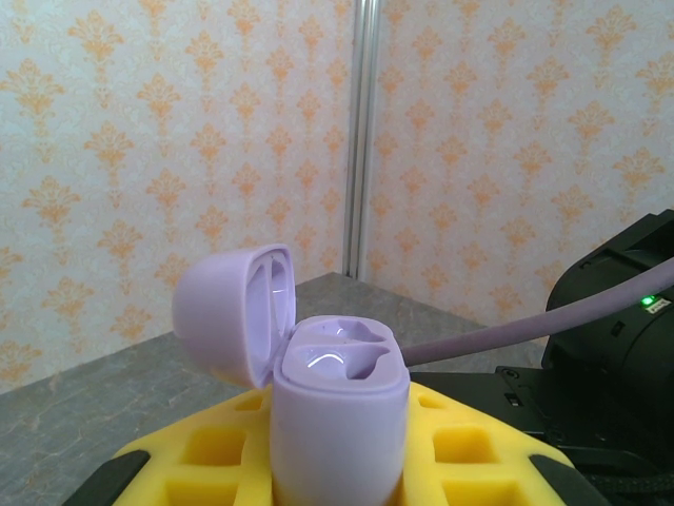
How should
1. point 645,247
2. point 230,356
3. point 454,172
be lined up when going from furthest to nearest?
1. point 454,172
2. point 645,247
3. point 230,356

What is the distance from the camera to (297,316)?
0.71m

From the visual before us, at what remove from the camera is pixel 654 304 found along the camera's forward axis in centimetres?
14.4

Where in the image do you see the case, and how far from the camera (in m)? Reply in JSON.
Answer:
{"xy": [337, 406], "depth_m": 0.057}

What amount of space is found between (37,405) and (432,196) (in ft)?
2.25

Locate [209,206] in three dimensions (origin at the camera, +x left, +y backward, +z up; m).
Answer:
(0.193, -0.649, 0.075)

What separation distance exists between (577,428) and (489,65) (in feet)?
2.20

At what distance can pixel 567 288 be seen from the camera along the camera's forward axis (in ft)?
0.58

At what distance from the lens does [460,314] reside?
2.658ft

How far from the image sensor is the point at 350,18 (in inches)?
30.74

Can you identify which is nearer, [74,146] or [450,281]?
[74,146]

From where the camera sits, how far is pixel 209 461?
74mm

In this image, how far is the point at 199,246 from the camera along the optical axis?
2.139 feet

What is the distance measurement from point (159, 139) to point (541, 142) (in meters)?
0.58

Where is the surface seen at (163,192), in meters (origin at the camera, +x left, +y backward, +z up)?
(0.239, -0.587, 0.088)

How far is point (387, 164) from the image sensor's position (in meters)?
0.85

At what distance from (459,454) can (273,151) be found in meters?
0.69

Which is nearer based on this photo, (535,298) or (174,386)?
(174,386)
